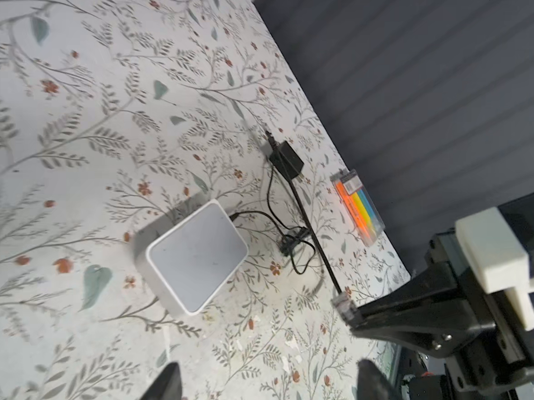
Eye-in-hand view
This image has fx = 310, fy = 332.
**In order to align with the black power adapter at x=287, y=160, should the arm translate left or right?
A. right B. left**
A

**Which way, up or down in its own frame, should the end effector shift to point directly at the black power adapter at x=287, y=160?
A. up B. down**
B

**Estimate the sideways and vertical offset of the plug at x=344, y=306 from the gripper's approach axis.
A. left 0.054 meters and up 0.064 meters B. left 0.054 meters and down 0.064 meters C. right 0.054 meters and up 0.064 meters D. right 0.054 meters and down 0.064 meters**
D

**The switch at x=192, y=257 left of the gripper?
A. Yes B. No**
A

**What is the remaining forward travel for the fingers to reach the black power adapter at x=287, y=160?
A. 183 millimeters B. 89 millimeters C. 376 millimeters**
C

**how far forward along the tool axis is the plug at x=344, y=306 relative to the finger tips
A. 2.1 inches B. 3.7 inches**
B

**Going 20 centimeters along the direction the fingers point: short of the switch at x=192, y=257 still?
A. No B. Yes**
A

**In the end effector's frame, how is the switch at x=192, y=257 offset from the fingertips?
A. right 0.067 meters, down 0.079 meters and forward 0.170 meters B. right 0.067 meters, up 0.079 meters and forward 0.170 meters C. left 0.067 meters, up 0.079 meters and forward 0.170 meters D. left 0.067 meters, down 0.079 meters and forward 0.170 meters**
D

